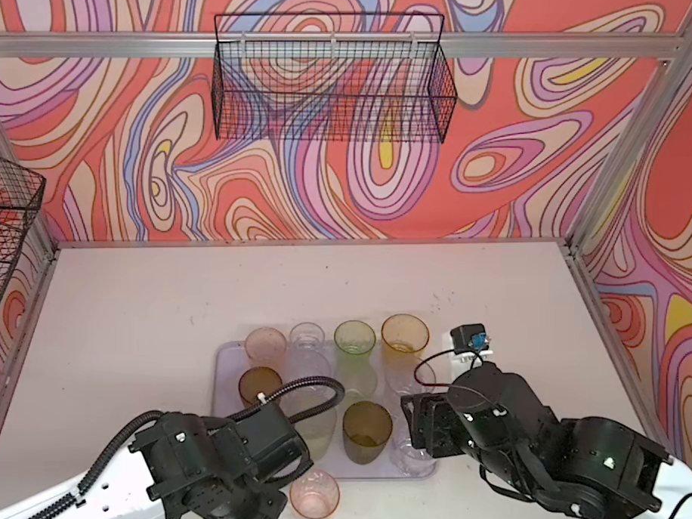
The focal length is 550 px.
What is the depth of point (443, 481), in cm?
89.8
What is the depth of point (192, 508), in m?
0.491
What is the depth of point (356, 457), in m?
0.895
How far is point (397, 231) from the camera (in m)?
1.252
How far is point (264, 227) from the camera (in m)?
1.246
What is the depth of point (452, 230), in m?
1.255
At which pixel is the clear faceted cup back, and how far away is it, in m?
(421, 464), 0.854 m
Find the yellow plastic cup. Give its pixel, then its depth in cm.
(402, 333), 102.5 cm
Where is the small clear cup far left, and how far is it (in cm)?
(307, 339), 103.0 cm
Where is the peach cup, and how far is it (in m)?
(266, 346), 1.013 m
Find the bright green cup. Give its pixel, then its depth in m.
(354, 339), 1.036 m
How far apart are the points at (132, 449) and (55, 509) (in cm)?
7.4
